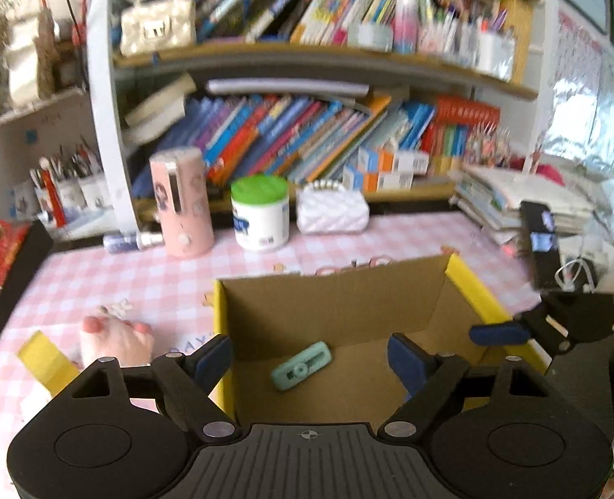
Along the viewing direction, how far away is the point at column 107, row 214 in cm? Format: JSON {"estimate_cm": 60.4}
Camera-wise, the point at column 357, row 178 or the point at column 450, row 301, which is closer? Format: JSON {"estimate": "point at column 450, row 301"}
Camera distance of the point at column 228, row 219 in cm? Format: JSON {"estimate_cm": 56.0}
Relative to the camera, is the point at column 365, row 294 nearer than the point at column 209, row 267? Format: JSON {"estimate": true}
